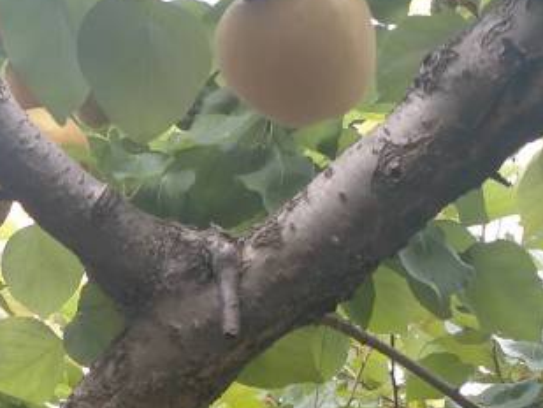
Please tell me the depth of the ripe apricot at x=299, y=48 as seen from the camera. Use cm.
approx. 62.1 cm

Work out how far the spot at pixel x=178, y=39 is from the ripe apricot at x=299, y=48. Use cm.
approx. 4.6 cm

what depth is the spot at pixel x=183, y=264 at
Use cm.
approx. 75.2 cm

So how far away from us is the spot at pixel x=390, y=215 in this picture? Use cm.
approx. 70.0 cm

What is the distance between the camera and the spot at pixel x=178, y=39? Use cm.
approx. 64.3 cm

